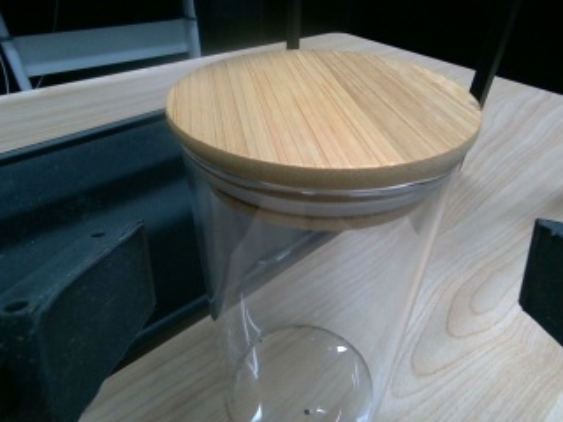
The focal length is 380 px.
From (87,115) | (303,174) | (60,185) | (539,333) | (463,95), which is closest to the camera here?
(303,174)

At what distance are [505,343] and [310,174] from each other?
6.75 inches

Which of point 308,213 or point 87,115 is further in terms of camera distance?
point 87,115

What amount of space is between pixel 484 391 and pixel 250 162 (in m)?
0.160

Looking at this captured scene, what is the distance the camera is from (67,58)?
154.2cm

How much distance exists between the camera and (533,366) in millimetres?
169

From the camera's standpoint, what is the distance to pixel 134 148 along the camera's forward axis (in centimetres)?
29.3

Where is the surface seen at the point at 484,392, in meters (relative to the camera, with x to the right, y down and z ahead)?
(0.087, 0.078, 0.159)

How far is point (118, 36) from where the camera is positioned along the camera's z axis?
1.605 metres

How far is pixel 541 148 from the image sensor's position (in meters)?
0.335

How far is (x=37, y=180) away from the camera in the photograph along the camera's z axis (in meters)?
0.257

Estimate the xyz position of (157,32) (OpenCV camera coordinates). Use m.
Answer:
(-0.543, -0.786, 1.685)

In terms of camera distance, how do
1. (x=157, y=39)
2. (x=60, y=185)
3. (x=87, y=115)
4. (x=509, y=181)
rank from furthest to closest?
(x=157, y=39) > (x=87, y=115) > (x=509, y=181) > (x=60, y=185)

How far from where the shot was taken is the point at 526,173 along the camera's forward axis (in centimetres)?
30.0

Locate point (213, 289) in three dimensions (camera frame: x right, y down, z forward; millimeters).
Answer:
(-18, 21, 104)

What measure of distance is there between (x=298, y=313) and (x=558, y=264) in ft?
0.187

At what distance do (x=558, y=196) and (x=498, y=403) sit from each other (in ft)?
0.626

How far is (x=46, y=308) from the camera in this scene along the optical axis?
58 mm

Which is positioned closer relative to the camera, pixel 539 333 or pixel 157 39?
pixel 539 333

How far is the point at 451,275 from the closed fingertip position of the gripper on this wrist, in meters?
0.134

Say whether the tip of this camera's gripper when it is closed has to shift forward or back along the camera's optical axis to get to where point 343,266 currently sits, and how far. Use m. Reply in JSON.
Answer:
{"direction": "back", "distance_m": 0.033}

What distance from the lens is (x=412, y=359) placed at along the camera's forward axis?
17.2 cm

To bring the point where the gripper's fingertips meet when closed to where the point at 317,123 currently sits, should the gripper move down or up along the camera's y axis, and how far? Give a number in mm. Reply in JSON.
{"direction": "up", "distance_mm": 23}

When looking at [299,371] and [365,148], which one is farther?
[299,371]

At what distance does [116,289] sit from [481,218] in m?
0.244

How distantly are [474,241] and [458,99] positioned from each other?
0.180 metres

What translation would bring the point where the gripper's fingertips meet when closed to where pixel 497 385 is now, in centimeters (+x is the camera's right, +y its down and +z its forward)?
(7.9, 7.0, 5.0)
